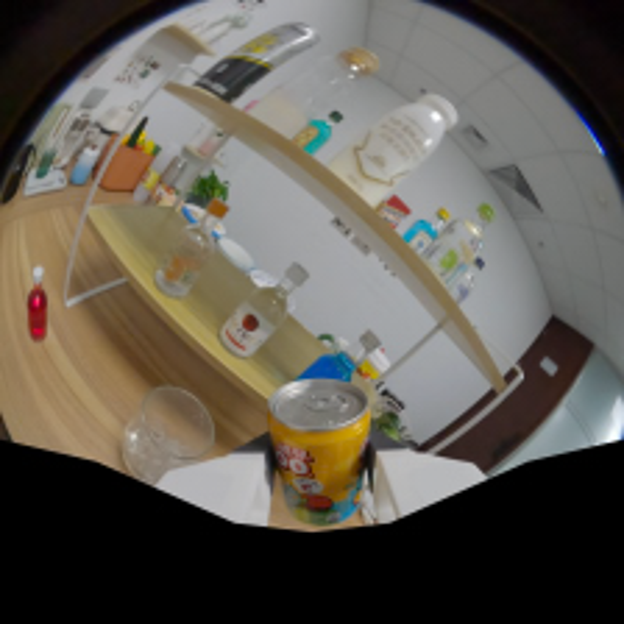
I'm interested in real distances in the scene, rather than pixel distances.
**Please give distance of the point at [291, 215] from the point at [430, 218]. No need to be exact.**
about 4 feet

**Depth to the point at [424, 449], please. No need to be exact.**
about 8 feet

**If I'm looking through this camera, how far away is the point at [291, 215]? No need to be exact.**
about 6 feet

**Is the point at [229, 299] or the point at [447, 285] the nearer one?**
the point at [447, 285]

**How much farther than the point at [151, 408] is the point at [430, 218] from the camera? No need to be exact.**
about 5 feet

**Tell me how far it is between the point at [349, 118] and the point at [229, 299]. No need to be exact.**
about 7 feet

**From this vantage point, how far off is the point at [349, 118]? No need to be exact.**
about 5 feet

